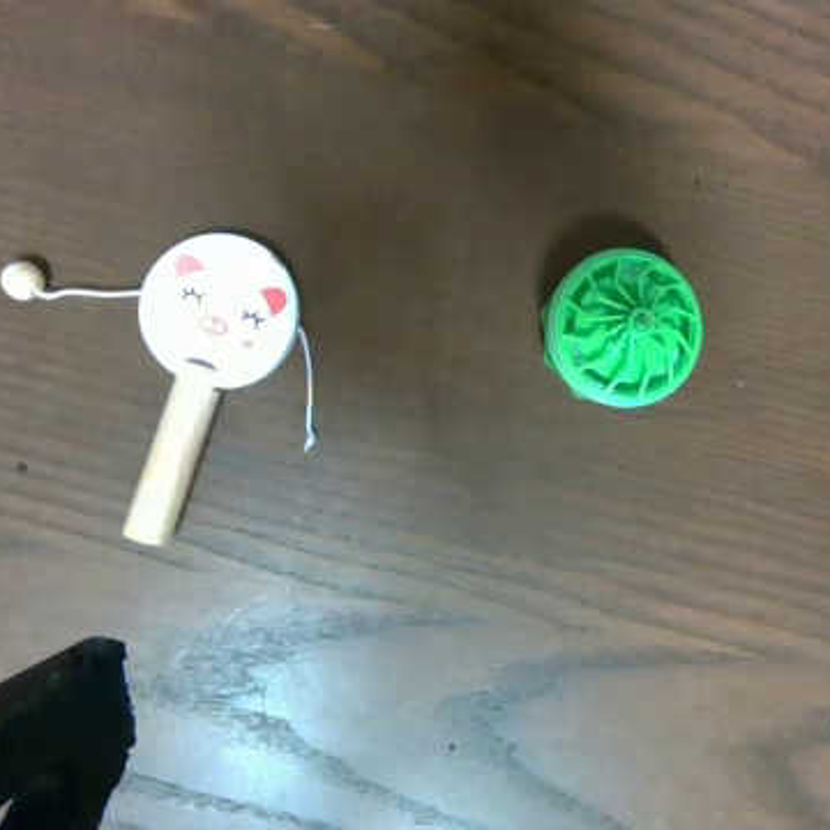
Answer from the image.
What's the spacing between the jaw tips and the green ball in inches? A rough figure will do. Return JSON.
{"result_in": 6}
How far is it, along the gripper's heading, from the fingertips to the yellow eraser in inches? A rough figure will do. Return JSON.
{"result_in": null}
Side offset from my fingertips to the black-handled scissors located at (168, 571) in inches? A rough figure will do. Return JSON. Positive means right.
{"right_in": null}
